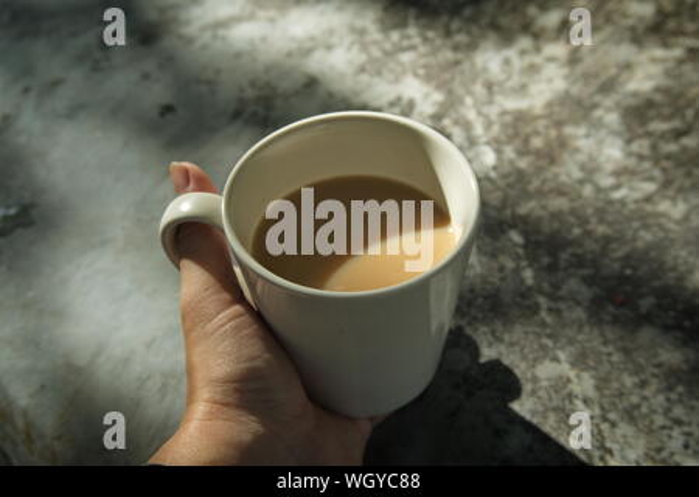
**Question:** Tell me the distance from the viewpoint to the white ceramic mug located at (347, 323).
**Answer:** 13.3 in

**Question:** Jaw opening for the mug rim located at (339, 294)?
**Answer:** 3.3 in

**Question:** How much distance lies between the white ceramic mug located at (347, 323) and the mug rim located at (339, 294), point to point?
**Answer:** 0.6 in

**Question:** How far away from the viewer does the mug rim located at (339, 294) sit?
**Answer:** 12.9 in

